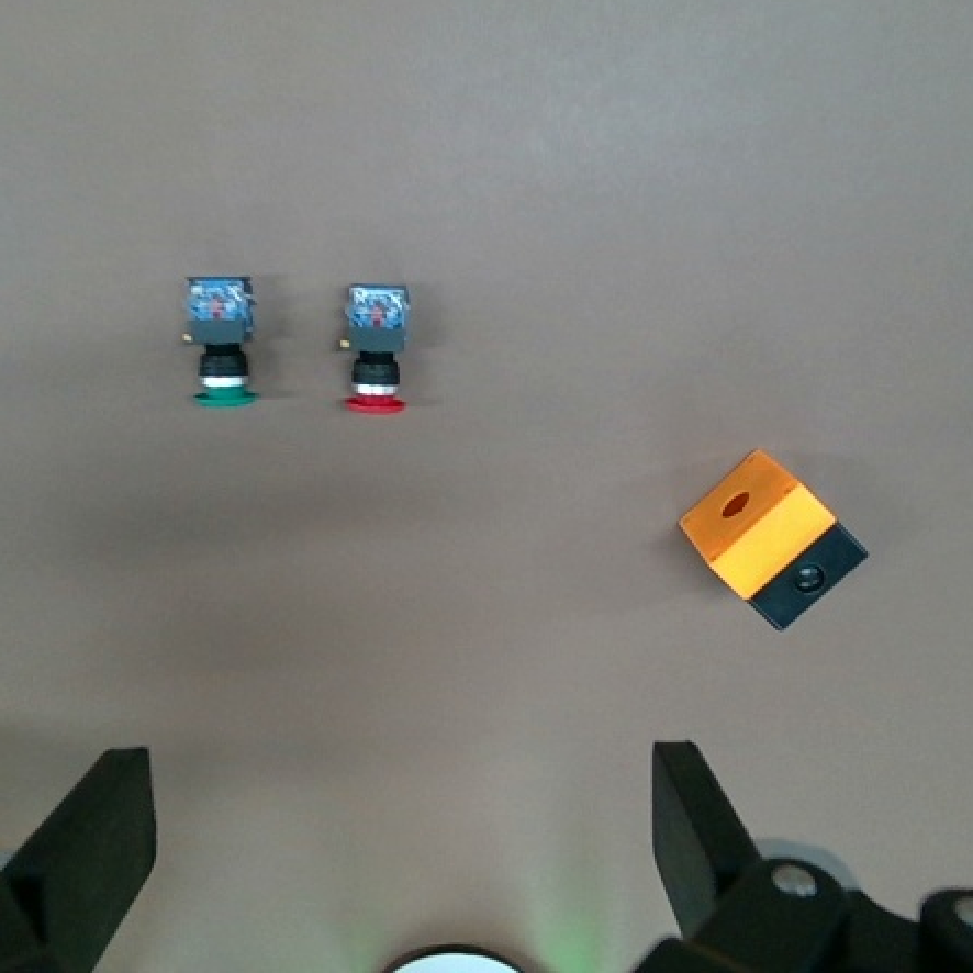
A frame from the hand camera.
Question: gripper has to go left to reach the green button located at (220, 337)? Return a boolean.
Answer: true

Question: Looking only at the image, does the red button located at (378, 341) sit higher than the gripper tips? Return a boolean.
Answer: true

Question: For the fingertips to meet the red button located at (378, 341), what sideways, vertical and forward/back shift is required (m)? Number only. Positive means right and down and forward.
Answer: (-0.034, -0.083, 0.359)

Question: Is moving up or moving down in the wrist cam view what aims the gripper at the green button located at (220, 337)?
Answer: up

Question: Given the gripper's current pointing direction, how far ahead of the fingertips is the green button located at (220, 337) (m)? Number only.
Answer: 0.359

